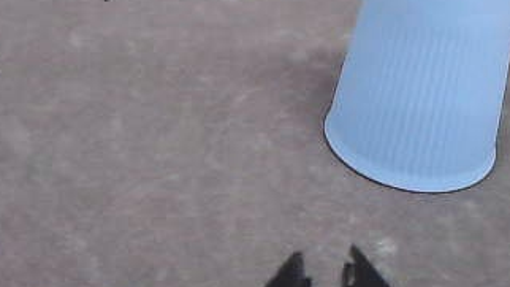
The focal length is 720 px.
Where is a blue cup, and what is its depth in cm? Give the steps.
Location: (412, 119)
Opposite edges: (352, 35), (509, 59)
Size in the image = √((509 − 352)² + (59 − 35)²) = 159 px
Actual size ≈ 6.9 cm
Distance = focal length × actual size ÷ size in the image = 720 × 6.9 ÷ 159 = 31.2 cm
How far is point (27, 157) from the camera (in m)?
0.31
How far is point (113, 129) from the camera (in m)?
0.34
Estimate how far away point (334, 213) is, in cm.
30.7
